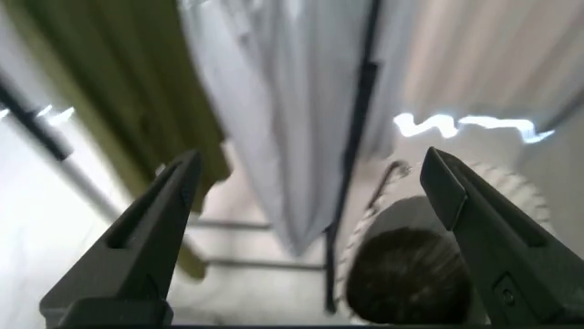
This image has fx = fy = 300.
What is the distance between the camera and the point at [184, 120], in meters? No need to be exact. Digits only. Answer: 0.55
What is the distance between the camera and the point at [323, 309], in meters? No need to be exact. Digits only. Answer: 0.94
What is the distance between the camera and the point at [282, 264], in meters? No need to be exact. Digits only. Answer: 1.03
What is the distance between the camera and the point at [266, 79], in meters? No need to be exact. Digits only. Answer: 0.36
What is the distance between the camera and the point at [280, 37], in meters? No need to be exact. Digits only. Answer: 0.35
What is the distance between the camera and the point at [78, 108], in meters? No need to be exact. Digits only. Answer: 0.38
